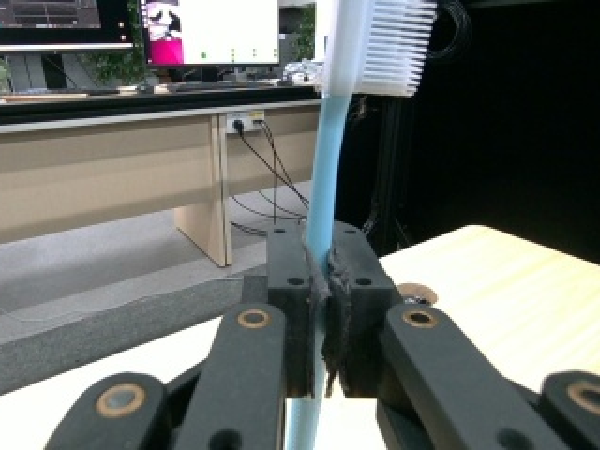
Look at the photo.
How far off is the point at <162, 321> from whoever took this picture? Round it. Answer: 1.4 meters
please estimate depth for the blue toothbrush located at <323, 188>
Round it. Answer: 0.1 meters
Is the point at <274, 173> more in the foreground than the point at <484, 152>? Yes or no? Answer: no
